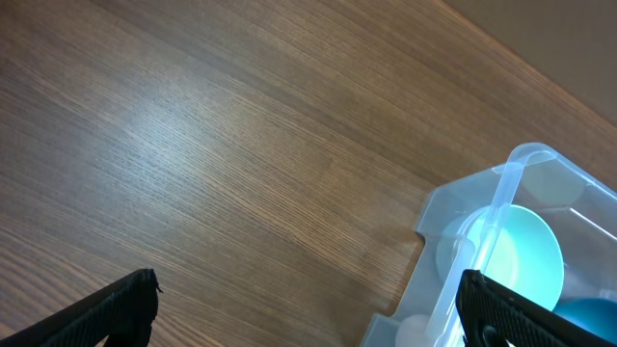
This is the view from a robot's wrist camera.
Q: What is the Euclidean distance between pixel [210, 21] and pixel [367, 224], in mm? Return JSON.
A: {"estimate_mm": 290}
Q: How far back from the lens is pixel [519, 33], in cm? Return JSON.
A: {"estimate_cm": 43.9}
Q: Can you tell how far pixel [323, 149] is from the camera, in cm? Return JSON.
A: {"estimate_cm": 35.7}
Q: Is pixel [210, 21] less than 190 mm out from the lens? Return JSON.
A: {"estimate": false}
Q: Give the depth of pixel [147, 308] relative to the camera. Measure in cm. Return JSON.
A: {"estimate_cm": 9.1}
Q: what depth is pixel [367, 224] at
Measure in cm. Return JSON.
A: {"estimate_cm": 35.4}
